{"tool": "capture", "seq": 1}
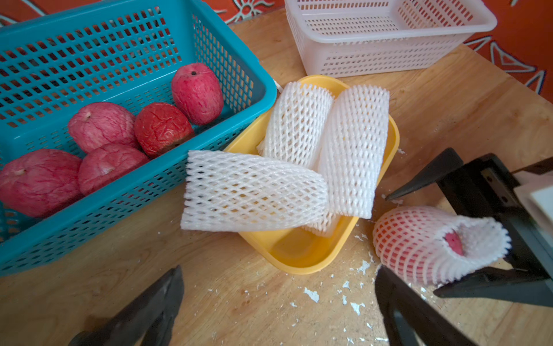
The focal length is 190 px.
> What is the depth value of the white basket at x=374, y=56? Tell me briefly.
Around 34.7 cm.
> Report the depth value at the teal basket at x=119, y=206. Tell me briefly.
It's roughly 20.7 cm from the lens.
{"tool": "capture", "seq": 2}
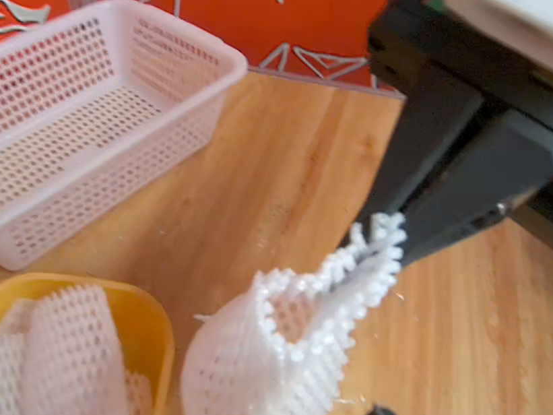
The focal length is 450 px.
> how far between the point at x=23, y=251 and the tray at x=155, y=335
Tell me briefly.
My estimate is 15.8 cm.
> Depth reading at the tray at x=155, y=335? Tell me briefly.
Its depth is about 33.9 cm.
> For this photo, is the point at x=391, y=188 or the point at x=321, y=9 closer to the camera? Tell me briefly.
Pretty sure it's the point at x=391, y=188.
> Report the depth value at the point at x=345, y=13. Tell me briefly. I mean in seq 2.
Approximately 67.5 cm.
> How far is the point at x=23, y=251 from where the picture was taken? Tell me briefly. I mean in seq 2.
38.6 cm or so.
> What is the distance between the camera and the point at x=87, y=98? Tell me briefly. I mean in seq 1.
About 30.3 cm from the camera.
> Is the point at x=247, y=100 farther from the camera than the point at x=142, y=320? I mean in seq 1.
yes
